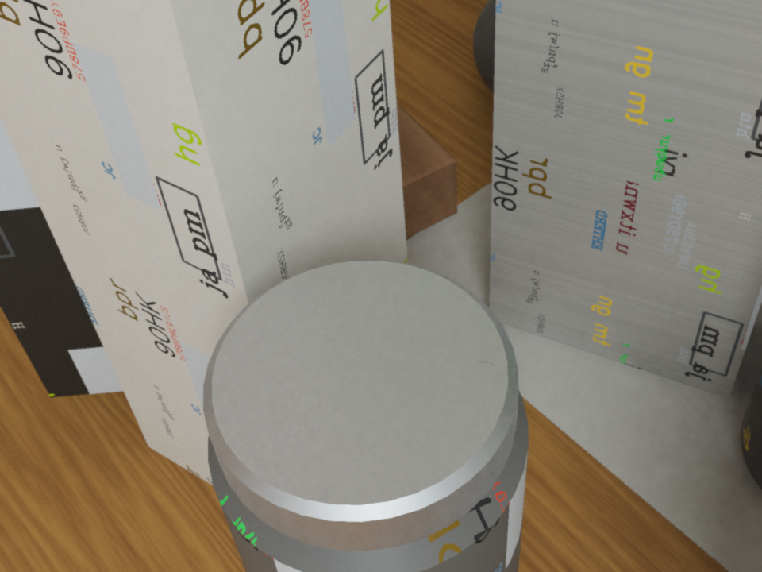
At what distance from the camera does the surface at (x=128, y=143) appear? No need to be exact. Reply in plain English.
About 9 in from the camera.
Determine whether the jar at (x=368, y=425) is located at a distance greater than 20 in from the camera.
No.
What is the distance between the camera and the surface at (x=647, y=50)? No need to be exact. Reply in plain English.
That's 11 in.
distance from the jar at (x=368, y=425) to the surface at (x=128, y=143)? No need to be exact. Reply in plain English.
I'd say 3 in.
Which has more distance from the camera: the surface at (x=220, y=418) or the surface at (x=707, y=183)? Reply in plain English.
It would be the surface at (x=707, y=183).
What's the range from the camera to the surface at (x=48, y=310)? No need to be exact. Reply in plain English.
The depth is 13 in.
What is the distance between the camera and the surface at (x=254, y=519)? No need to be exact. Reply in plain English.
Depth: 8 in.
